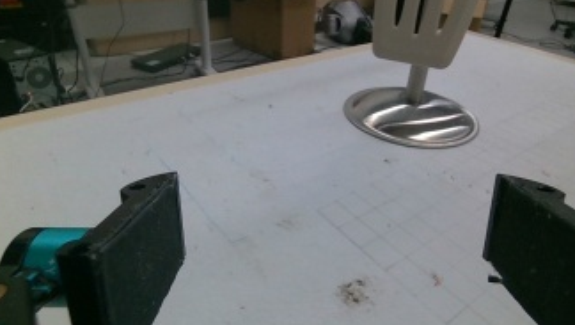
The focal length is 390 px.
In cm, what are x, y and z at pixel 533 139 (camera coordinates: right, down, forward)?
(26.2, -2.5, 40.2)

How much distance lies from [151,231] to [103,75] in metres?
2.34

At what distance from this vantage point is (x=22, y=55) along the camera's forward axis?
1389 millimetres

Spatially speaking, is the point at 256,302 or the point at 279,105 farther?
the point at 279,105

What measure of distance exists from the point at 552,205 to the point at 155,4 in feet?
6.70

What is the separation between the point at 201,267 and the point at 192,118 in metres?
0.21

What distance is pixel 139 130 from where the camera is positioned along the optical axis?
388 mm

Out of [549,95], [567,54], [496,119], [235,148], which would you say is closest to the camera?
[235,148]

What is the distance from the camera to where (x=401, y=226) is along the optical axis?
28.2 cm

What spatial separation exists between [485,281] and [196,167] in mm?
238

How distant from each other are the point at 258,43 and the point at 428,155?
7.631 ft

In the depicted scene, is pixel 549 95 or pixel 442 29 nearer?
pixel 442 29

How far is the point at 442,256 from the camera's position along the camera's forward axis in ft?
0.84

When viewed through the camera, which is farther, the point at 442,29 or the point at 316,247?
the point at 442,29

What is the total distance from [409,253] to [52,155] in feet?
1.02

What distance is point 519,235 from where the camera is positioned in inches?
3.40

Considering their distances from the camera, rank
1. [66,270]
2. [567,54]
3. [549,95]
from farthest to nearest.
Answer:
[567,54] > [549,95] > [66,270]

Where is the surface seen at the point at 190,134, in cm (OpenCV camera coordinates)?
(-9.5, -2.8, 38.5)

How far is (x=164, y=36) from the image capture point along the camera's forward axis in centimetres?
253.6

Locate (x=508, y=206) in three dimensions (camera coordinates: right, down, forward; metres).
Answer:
(0.054, 0.011, 0.092)

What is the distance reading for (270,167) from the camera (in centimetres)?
34.0

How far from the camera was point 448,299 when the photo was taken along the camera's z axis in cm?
22.9

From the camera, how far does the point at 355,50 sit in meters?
0.63
